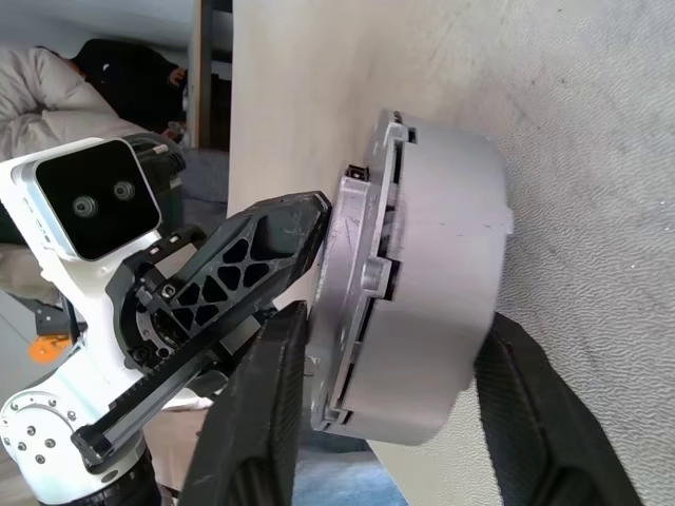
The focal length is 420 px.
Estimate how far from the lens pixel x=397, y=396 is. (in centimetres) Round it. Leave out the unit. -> 8
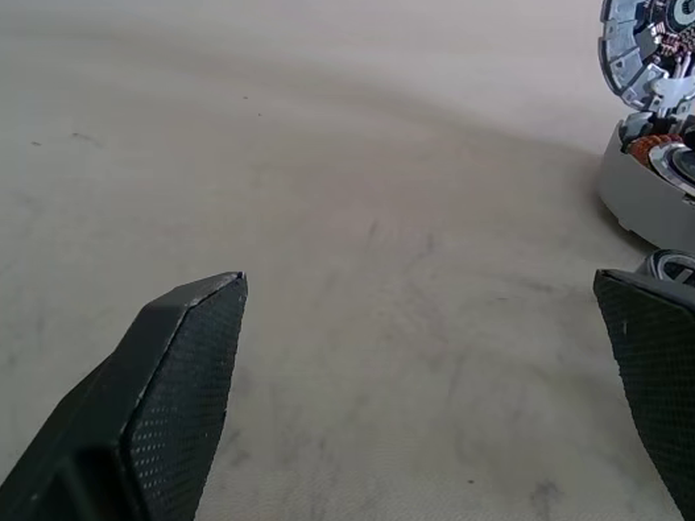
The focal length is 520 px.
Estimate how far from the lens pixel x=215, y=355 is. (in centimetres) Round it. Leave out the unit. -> 9
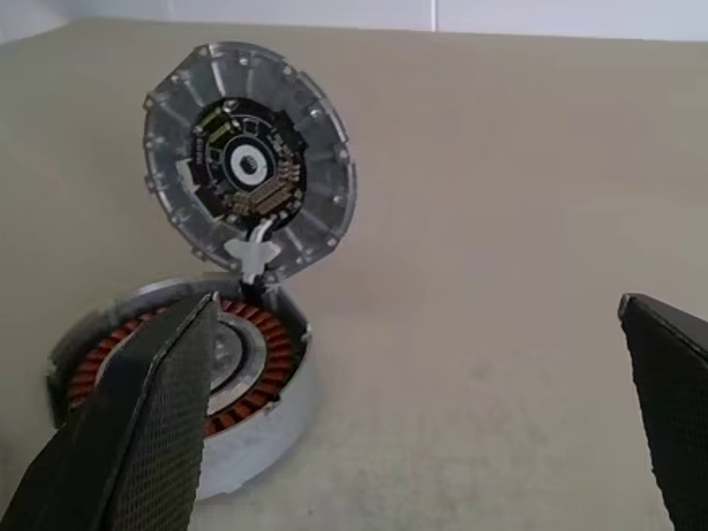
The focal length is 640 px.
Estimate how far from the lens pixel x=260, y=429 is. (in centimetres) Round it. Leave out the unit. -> 20
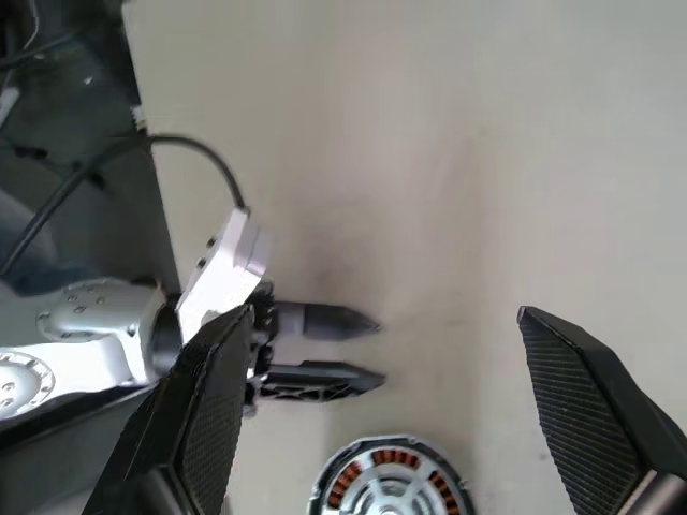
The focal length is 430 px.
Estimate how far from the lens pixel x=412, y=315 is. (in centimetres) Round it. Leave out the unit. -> 30
